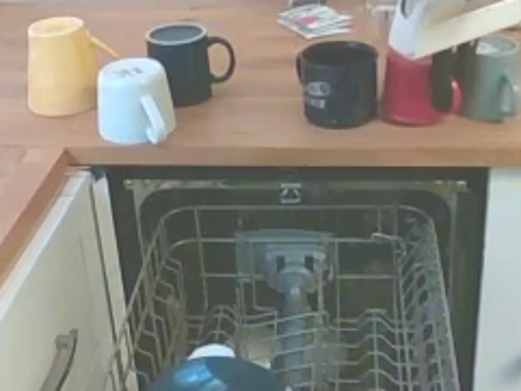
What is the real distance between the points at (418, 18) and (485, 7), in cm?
11.0
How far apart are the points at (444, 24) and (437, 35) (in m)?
0.014
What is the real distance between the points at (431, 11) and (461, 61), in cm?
11.7
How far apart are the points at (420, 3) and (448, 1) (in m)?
0.039
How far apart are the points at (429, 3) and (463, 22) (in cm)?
7.4
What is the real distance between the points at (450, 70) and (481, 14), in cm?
7.4
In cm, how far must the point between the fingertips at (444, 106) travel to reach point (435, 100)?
1.5
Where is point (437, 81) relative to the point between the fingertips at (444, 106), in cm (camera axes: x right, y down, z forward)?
-1.4, -3.1, -2.4
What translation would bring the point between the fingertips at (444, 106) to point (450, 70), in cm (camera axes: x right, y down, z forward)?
-0.5, -4.3, -4.7
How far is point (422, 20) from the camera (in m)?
0.919
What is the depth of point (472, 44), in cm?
100.4
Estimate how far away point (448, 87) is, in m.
1.016
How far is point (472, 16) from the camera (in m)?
0.968
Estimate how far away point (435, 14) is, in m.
0.932
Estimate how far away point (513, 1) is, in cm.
100.1
